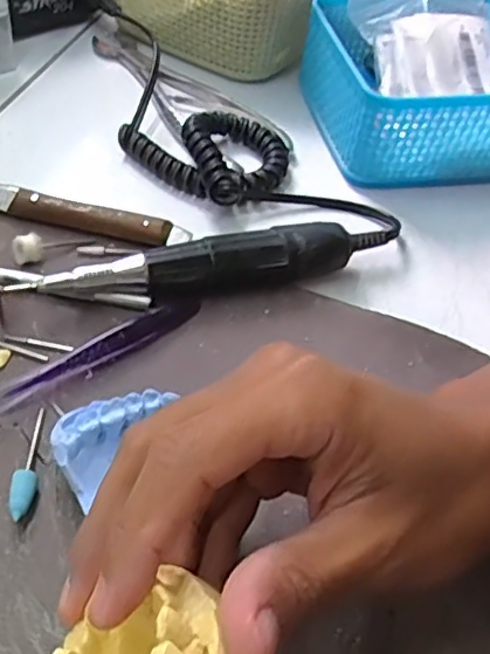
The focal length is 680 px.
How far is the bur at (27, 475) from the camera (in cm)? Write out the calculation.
Endpoints: (37, 413), (27, 516)
True size: about 4.2 cm
Apparent size = sqrt((37 - 27)^2 + (516 - 413)^2) = 103 px
Depth = focal length * true size / apparent size = 680 * 4.2 / 103 = 27.7 cm
